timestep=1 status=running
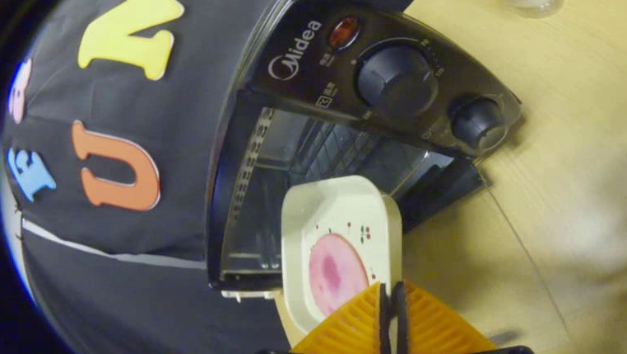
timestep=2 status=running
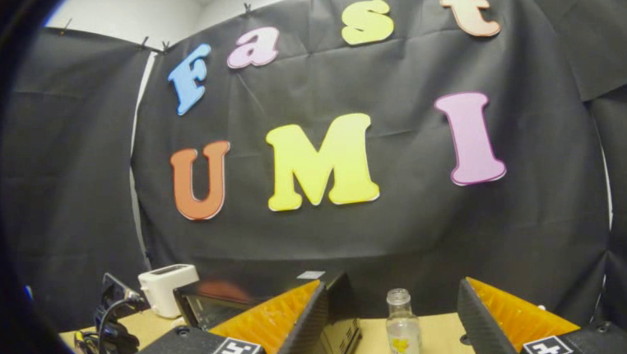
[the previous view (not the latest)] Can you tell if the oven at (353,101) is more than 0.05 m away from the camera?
yes
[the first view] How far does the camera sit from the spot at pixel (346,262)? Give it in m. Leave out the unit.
0.172
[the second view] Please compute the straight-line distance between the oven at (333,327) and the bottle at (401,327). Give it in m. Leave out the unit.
0.125
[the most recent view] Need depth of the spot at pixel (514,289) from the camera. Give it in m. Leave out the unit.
0.520
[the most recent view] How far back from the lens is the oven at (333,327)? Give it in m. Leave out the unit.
0.410
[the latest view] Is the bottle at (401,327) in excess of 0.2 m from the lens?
yes
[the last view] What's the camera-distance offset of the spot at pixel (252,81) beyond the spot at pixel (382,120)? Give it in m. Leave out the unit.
0.187
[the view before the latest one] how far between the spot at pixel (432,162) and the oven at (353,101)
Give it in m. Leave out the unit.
0.110
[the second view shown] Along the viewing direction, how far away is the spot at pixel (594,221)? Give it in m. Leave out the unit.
0.420
